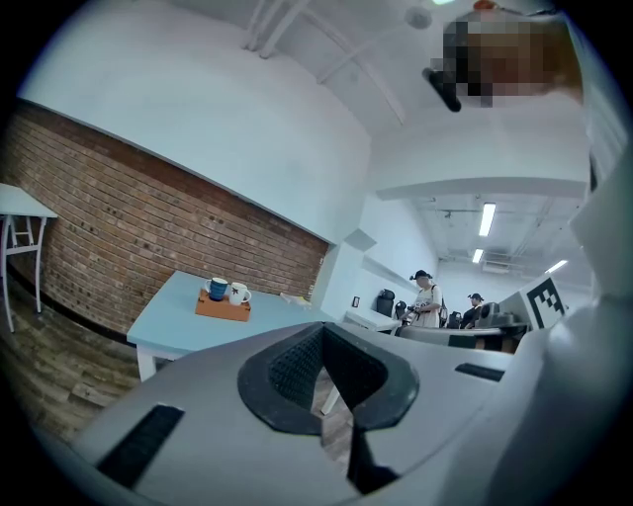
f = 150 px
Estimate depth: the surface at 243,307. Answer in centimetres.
62.3 cm, roughly.
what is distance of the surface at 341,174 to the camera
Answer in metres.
Roughly 1.463 m from the viewpoint.
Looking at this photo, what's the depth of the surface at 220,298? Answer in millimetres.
Roughly 566 mm.
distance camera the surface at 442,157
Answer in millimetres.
Around 1033 mm.
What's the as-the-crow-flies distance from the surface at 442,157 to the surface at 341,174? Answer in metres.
~1.030 m
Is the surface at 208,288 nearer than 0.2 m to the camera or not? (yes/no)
no
